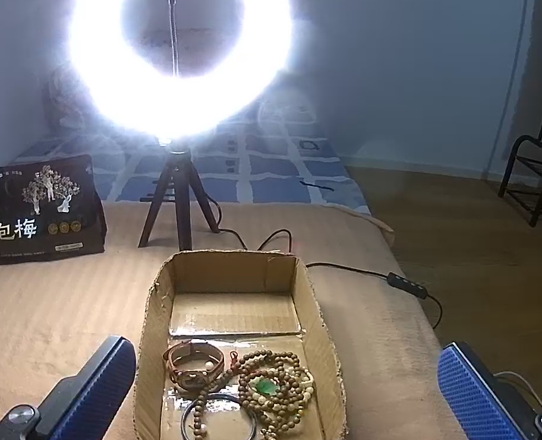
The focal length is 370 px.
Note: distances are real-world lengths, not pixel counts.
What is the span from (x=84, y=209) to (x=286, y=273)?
31.6cm

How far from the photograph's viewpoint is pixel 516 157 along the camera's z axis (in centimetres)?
155.9

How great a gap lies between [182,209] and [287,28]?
0.894ft

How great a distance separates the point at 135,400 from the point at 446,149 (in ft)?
6.619

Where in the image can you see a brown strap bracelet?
(191, 364)

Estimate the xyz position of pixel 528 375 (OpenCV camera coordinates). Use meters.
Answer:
(0.678, 0.407, 0.722)

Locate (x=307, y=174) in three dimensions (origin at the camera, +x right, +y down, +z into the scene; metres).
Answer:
(0.090, -0.113, 0.899)

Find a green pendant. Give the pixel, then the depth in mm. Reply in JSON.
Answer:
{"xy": [262, 388], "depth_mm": 340}

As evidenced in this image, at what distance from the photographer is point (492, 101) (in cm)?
170.3

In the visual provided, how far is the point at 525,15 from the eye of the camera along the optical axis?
1.427 meters

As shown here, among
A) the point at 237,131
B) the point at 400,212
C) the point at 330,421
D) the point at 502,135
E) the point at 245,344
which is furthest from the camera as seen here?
the point at 502,135

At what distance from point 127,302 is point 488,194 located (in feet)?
6.263

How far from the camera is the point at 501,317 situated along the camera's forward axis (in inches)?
36.57

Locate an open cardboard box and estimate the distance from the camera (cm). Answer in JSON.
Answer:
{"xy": [153, 335], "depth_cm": 34.7}

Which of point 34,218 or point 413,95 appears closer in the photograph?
point 34,218

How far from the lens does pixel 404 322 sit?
45.1 cm

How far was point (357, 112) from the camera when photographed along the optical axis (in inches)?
69.36

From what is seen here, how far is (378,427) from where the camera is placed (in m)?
0.311

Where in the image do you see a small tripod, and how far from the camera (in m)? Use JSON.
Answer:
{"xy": [182, 199], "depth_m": 0.491}

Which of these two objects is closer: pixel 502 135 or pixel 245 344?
pixel 245 344

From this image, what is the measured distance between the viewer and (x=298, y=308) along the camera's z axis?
1.447 ft

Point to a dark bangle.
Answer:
[217, 424]

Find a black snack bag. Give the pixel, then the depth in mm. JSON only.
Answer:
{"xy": [33, 211], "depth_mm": 479}
